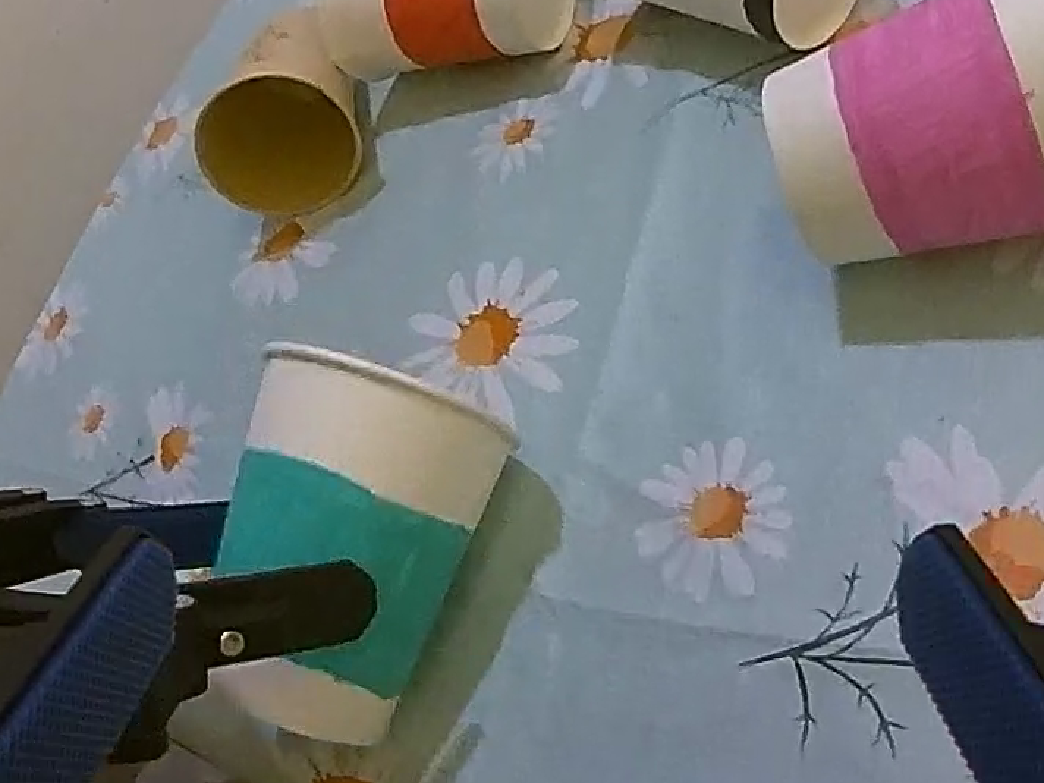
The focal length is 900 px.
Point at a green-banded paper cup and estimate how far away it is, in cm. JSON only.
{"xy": [364, 467], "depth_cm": 20.1}
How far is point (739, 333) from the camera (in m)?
0.245
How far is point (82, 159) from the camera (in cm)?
80.6
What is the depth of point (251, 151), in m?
0.374
